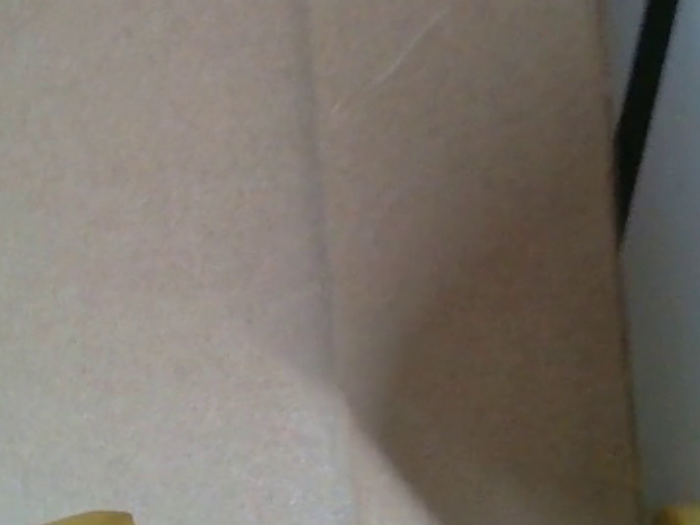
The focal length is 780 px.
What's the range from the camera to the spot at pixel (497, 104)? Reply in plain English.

Maybe 10.1 cm.

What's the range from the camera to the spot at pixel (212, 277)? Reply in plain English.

Maybe 14.1 cm.

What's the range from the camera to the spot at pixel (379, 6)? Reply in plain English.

Maybe 11.2 cm.

